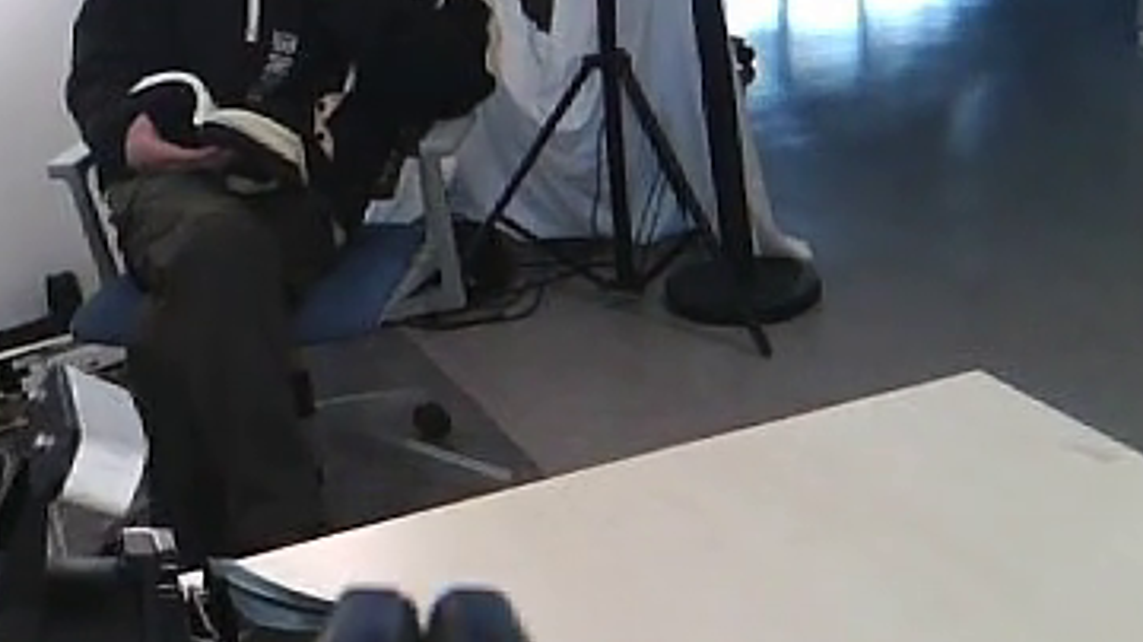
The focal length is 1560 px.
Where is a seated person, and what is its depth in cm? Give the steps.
Position in the image: (274, 87)
Opposite edges: (71, 56), (391, 179)
Size in the image = sqrt((391 - 71)^2 + (179 - 56)^2) = 343 px
Actual size: about 51.0 cm
Distance = focal length * actual size / size in the image = 1560 * 51.0 / 343 = 232.0 cm
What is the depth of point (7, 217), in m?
3.28
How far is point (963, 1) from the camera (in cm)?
549.4
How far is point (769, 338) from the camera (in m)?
3.10
